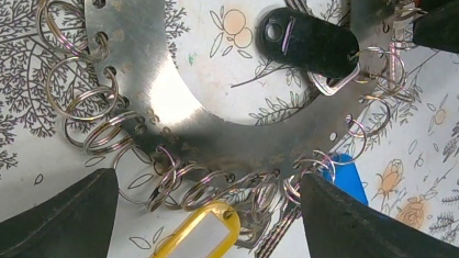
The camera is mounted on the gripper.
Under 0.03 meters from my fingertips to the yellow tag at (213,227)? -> no
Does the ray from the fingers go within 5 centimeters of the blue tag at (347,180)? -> no
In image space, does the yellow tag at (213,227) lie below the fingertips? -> yes
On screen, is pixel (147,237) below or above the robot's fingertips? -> below
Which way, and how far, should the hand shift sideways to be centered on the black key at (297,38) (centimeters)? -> right by 3.6
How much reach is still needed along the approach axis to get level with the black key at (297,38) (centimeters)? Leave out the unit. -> 5.8
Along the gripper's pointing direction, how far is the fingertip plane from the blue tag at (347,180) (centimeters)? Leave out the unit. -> 3.7
